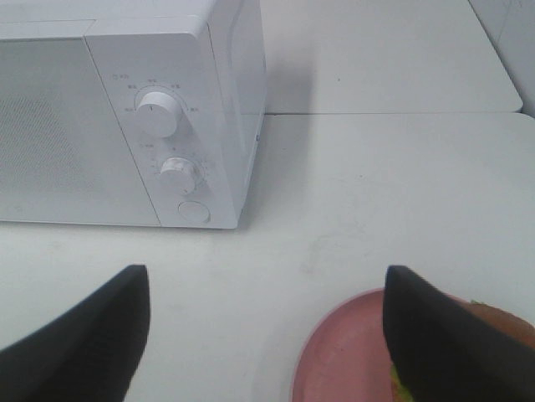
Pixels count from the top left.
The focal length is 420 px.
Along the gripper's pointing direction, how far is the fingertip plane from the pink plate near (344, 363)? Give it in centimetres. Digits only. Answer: 19.0
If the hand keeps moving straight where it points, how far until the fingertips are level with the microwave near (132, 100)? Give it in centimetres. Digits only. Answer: 27.2
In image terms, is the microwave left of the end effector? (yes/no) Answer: yes
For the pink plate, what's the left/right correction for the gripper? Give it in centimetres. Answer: 7.2 to the right
